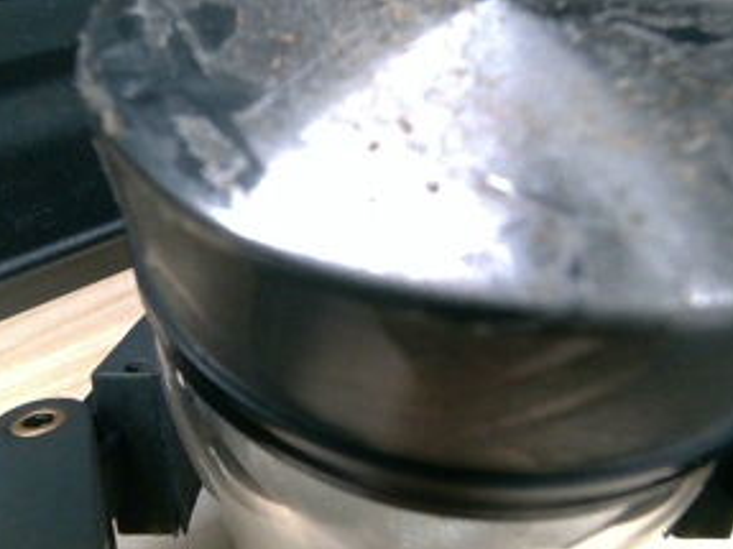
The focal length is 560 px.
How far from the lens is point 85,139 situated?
0.19 meters

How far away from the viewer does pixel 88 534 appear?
56mm

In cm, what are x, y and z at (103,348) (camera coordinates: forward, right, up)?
(14.4, -7.0, -2.0)

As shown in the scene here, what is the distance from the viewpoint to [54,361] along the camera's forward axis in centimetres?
14.2

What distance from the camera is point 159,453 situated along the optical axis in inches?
3.00

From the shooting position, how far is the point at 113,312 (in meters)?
0.15

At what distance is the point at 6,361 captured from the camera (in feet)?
0.46

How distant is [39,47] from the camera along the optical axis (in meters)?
0.22

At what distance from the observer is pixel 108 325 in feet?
0.49

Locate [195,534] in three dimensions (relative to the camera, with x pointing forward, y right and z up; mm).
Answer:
(93, -29, -45)

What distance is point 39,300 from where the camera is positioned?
0.15 m

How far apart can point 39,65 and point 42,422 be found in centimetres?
19.4

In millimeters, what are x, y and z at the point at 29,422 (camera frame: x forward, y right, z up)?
(72, -45, -20)
